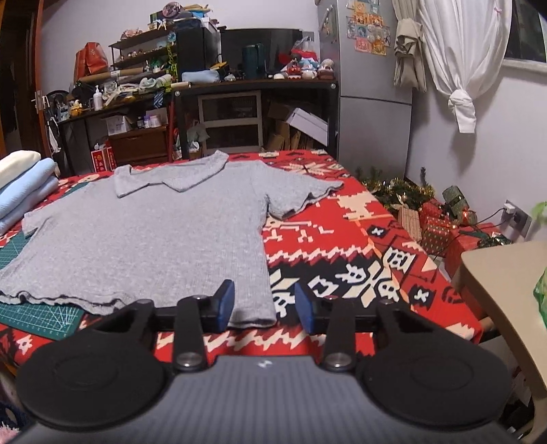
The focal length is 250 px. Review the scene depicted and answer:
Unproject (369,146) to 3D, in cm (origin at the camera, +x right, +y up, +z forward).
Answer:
(67.3, 49.8, 146.9)

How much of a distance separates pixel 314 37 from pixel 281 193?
1912mm

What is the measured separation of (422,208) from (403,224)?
0.516 ft

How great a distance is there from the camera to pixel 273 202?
32.8cm

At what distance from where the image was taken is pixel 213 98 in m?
1.687

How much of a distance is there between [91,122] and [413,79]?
2.626 meters

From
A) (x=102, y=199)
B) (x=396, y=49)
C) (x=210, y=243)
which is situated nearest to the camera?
(x=210, y=243)

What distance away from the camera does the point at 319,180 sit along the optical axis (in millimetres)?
422

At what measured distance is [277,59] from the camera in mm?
1593

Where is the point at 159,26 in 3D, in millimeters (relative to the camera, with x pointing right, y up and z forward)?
(-791, 1503, 1375)

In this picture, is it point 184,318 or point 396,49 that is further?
point 396,49

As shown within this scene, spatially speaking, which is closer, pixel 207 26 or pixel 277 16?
pixel 207 26

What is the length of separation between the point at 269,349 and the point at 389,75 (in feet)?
5.376

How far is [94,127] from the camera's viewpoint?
1901 millimetres

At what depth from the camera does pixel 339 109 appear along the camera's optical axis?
4.486ft

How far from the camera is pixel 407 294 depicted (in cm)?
19.0

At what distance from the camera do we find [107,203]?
397 mm

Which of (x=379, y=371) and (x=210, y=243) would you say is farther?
(x=210, y=243)

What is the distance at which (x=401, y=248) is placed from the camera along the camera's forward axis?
9.72 inches

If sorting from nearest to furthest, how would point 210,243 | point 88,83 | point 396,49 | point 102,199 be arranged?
1. point 210,243
2. point 102,199
3. point 396,49
4. point 88,83

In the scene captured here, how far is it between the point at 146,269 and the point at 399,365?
241 mm

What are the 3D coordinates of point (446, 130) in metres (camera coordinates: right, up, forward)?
(1.038, 0.536, 1.103)

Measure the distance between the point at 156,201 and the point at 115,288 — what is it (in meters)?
0.205
